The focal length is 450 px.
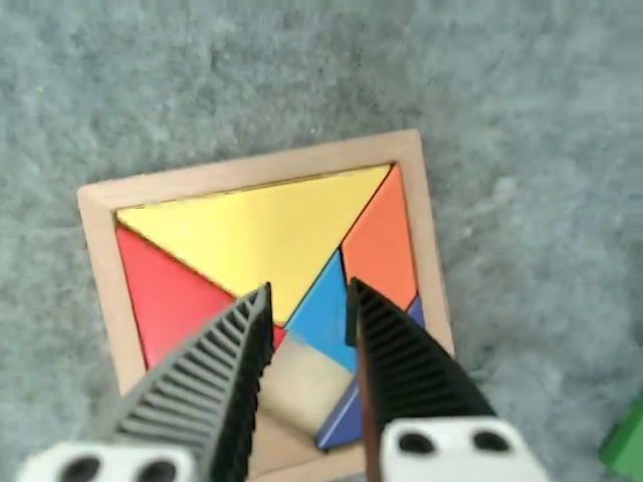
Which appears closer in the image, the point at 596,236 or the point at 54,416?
the point at 54,416

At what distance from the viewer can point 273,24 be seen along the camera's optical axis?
0.556 ft

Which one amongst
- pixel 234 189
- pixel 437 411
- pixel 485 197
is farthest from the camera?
pixel 485 197

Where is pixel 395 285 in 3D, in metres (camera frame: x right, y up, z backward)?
(0.028, -0.016, -0.170)

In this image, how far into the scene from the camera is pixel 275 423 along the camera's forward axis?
171 mm

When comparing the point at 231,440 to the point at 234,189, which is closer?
the point at 231,440

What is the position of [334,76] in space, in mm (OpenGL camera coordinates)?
(5, 64, -173)

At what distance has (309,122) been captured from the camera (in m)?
0.173

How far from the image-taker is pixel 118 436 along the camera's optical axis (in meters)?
0.078

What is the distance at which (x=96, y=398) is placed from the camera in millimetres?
165

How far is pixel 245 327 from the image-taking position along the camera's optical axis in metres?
0.108

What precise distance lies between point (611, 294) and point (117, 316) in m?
0.195

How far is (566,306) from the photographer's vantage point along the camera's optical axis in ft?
0.618

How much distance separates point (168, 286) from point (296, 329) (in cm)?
4.8

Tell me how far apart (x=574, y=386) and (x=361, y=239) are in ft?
0.366

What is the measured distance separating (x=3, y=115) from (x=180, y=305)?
0.296 feet

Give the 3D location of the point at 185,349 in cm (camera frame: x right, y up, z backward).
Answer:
(-3.0, -2.3, -10.0)

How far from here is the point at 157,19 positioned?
0.164 meters

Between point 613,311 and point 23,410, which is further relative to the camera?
point 613,311

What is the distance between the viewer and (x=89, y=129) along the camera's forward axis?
0.531 ft

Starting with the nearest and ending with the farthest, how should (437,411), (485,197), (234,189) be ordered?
1. (437,411)
2. (234,189)
3. (485,197)

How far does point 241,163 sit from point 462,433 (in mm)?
115

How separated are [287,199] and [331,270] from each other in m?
0.030
